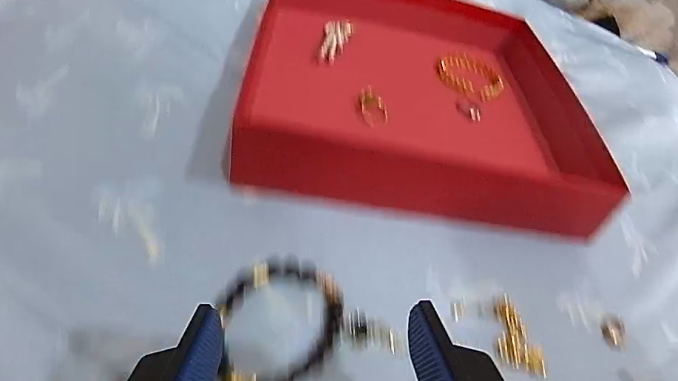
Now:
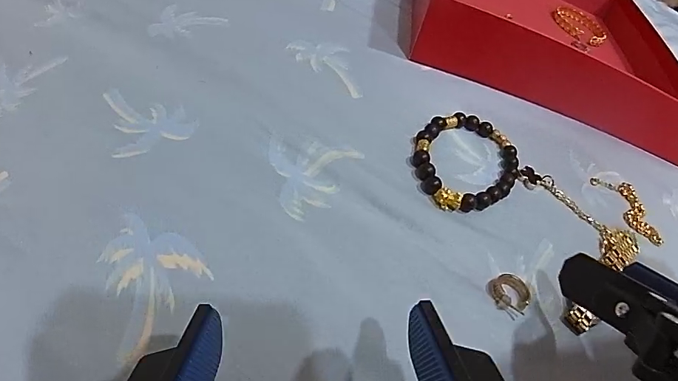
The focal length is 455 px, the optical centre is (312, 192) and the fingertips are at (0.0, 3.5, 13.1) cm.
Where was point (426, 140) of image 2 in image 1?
[224, 305]
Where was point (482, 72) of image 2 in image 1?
[319, 184]
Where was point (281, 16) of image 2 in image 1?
[97, 149]
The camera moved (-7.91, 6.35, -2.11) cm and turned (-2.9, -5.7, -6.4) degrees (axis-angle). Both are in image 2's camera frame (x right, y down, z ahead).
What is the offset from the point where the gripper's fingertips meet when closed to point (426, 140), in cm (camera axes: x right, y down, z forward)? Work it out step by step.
In image 1: (224, 305)
Lens distortion: small
Corrected for the turn = (224, 305) rotated by (2.9, 5.7, 6.4) degrees = (260, 272)
Shift in x = 260 - 426 = -166 px
Pixels from centre = 260 - 312 = -52 px
Depth = (focal length * move right - pixels from centre * move ahead) / shift = (455 * (-7.91) - (-52) * (-2.11)) / (-166) = (-3599.05 - 109.72) / (-166) = -3708.77 / (-166) = 22.3 cm
Right of the camera = (x - centre x) * depth / focal length = (426 - 312) * 22.3 / 455 = 5.6 cm
Down from the camera = (y - centre y) * depth / focal length = (140 - 192) * 22.3 / 455 = -2.5 cm
From the fingertips = (right, down, depth) - fingertips = (5.6, -2.5, 22.3) - (0.0, 3.5, 13.1) = (5.6, -6.0, 9.2) cm
If I closed now, would that point be between the fingertips? no
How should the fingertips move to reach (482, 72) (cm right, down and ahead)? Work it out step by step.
In image 1: (319, 184)
Lens distortion: too large to triangulate
Estimated depth: about 26.3 cm
Right of the camera: about 10.6 cm
Down from the camera: about -7.5 cm
From the fingertips = (right, down, depth) - fingertips = (10.6, -7.5, 26.3) - (0.0, 3.5, 13.1) = (10.6, -11.0, 13.2) cm
If I closed now, would that point be between the fingertips? no
